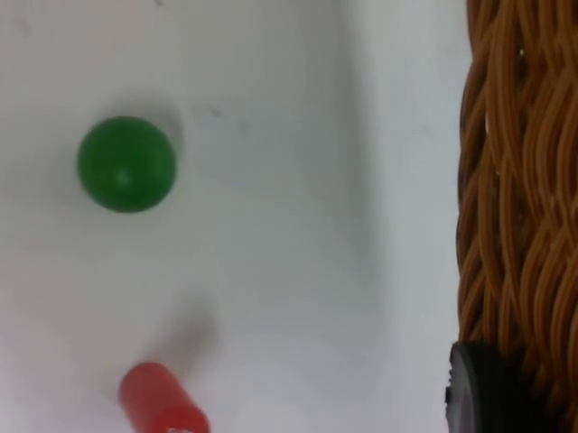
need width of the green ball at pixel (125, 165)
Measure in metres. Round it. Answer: 0.04
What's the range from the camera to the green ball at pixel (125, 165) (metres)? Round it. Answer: 0.25
